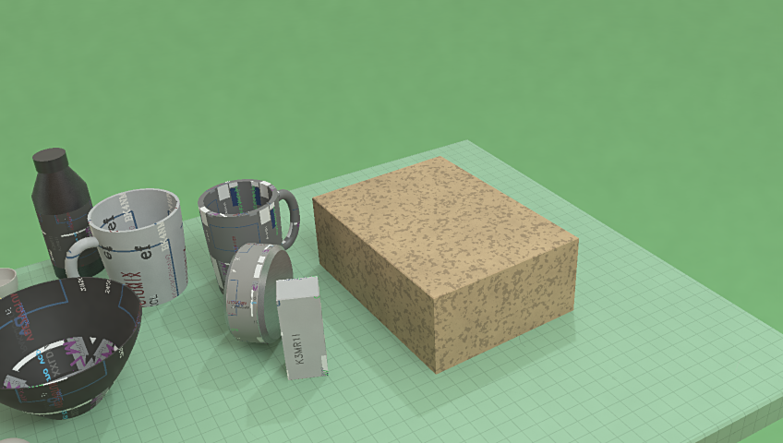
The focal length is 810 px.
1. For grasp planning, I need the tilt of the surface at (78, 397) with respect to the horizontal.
approximately 58 deg
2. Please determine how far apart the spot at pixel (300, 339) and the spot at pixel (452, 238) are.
approximately 15.7 centimetres
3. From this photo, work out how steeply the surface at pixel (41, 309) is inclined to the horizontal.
approximately 62 deg
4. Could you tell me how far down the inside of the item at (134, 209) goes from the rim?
approximately 8.0 centimetres
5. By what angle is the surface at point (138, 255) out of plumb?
approximately 4 deg
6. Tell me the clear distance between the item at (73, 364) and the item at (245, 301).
approximately 6.4 centimetres
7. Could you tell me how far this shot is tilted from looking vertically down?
approximately 60 deg
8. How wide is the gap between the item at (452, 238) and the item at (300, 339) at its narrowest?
approximately 6.1 centimetres
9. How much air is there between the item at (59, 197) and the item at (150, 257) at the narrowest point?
approximately 2.7 centimetres
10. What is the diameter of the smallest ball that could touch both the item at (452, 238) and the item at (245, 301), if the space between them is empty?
approximately 5.1 centimetres
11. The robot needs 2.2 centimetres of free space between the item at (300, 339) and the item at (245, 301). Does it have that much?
no
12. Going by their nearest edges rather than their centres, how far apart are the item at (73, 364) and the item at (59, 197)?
approximately 10.9 centimetres
